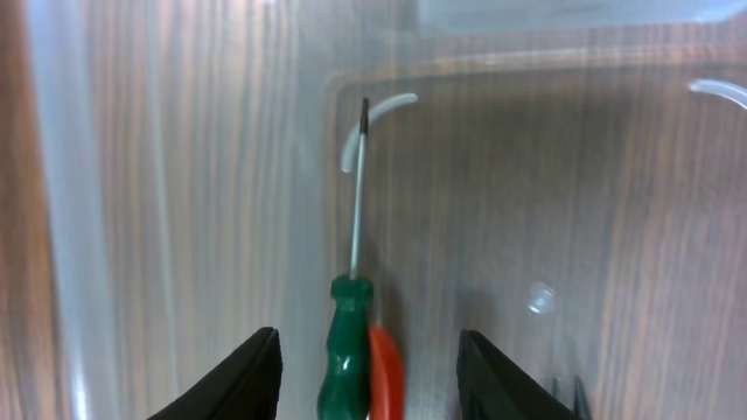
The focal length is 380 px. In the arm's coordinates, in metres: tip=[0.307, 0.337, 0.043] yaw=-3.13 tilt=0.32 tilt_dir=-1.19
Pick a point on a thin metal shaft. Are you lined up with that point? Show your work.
Thin metal shaft: pixel (358, 210)
Where the gripper would land: (386, 280)
Error right in the image ≈ -0.012 m
Error up in the image ≈ 0.027 m
Image right, in the arm's axes = (cos(yaw), sin(yaw)) = (cos(-3.13), sin(-3.13)) = (-1.000, -0.012)
Image up, in the arm's axes = (-sin(yaw), cos(yaw)) = (0.012, -1.000)
Move = error right × image right + error up × image up = -0.012 × (-1.000, -0.012) + 0.027 × (0.012, -1.000) = (0.012, -0.027) m
New position = tip + move = (0.307, 0.337) + (0.012, -0.027) = (0.319, 0.310) m
Distance to move = √(0.012² + (-0.027)²) = 0.030 m
Lined up (within 0.02 m)? 0.030 ≥ 0.02, so no
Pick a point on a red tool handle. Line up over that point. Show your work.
Red tool handle: pixel (385, 379)
Where the gripper would land: (386, 280)
Error right in the image ≈ 0.002 m
Error up in the image ≈ -0.031 m
Image right, in the arm's axes = (cos(yaw), sin(yaw)) = (cos(-3.13), sin(-3.13)) = (-1.000, -0.012)
Image up, in the arm's axes = (-sin(yaw), cos(yaw)) = (0.012, -1.000)
Move = error right × image right + error up × image up = 0.002 × (-1.000, -0.012) + (-0.031) × (0.012, -1.000) = (-0.002, 0.031) m
New position = tip + move = (0.307, 0.337) + (-0.002, 0.031) = (0.305, 0.368) m
Distance to move = √((-0.002)² + 0.031²) = 0.031 m
Already lined up (within 0.02 m)? 0.031 ≥ 0.02, so no
